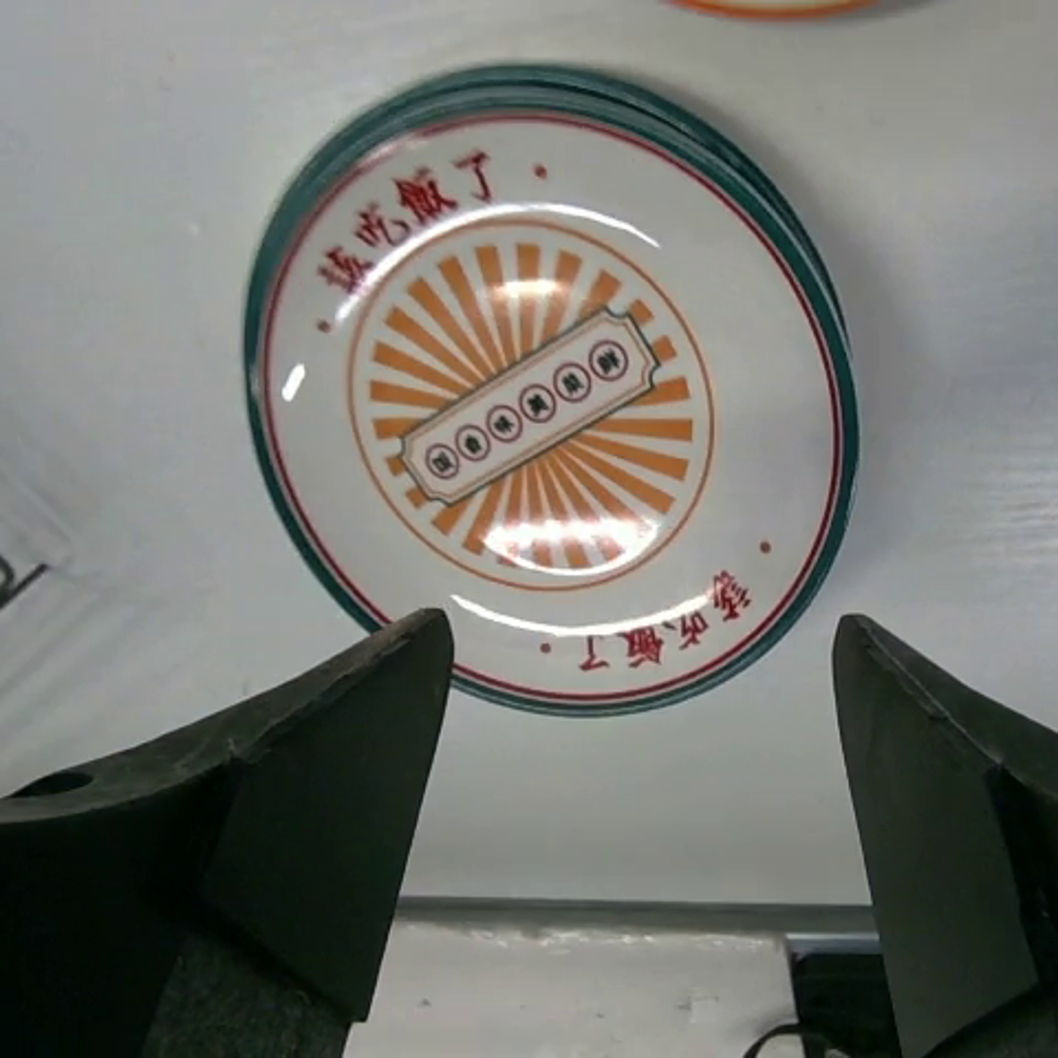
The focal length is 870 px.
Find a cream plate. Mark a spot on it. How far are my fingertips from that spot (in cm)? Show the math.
Where the fingertips would meet: pixel (625, 635), depth ≈ 14.9 cm
Cream plate: pixel (552, 391), depth ≈ 25.5 cm
Forward = object depth − fingertip depth = 25.5 − 14.9 = 10.6 cm
Right of the fingertips ≈ -2.5 cm
Down from the fingertips ≈ -5.8 cm
Straight-line distance = √(forward² + right² + down²) = √(10.6² + (-2.5)² + (-5.8)²) = 12.3 cm
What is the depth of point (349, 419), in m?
0.27
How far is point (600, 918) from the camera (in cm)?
35.6
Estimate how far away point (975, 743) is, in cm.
8.8
